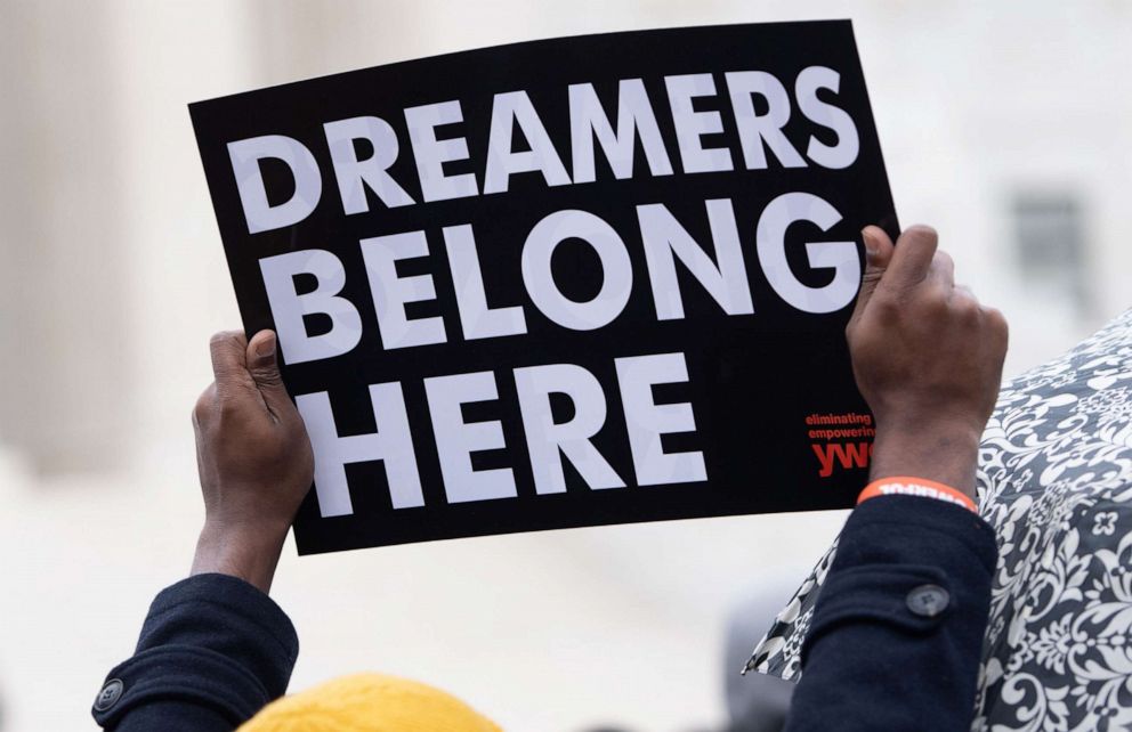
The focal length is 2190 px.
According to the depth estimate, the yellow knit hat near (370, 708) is four feet from the camera.
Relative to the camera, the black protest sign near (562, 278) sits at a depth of five feet.
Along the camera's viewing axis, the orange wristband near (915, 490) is five feet out.
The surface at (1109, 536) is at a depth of five feet.
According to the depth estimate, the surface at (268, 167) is six feet from the camera.
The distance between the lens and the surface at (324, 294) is six feet.
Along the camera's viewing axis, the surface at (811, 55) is five feet out.
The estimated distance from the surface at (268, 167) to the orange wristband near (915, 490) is two feet.
